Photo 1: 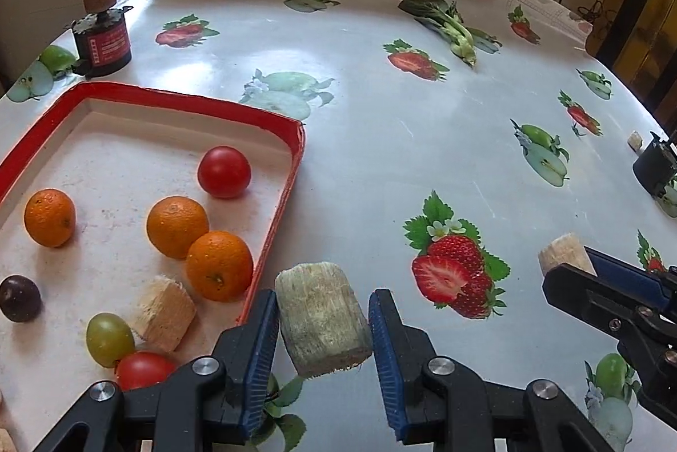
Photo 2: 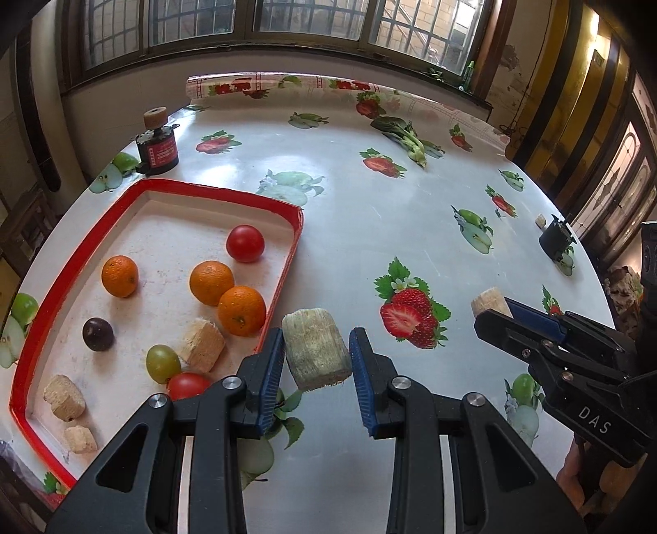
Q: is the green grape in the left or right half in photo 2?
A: left
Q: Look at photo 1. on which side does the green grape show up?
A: left
